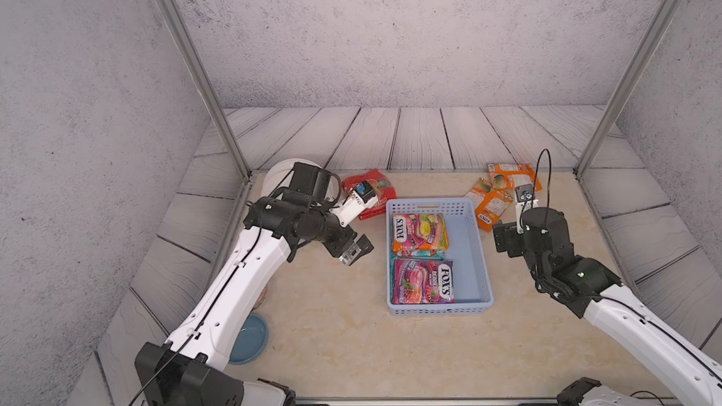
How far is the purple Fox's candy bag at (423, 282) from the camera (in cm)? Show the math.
Real span ≈ 11.3 cm
Edge pixels: (423, 260), (423, 304)
Span in the image = 304 − 260 = 44 px
Focal length ≈ 350 px
Depth = focal length × real span ÷ span in the image = 350 × 11.3 ÷ 44 = 89.9 cm
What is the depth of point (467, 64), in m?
0.971
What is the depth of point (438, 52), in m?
0.946
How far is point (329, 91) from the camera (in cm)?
103.7
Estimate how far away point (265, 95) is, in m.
1.047
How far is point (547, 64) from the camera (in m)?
0.972
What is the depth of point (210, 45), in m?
0.932
